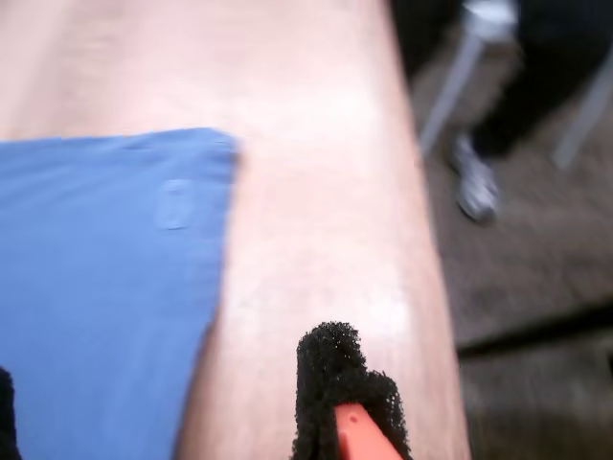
(1) Would you say the surface at (17, 27) or the surface at (555, 413) is farther from the camera?
A: the surface at (17, 27)
B: the surface at (555, 413)
Solution: B: the surface at (555, 413)
(2) I'd like to know which is nearer the camera: the surface at (360, 315) or the surface at (53, 42).
A: the surface at (360, 315)
B: the surface at (53, 42)
Solution: A: the surface at (360, 315)
(3) What distance is the surface at (272, 82) from the camera at?
A: 0.230 meters
B: 0.328 meters
Solution: A: 0.230 meters
(4) Say whether the surface at (66, 80) is located less than 0.1 meters from the camera that shot this.
A: Yes
B: No
Solution: B: No
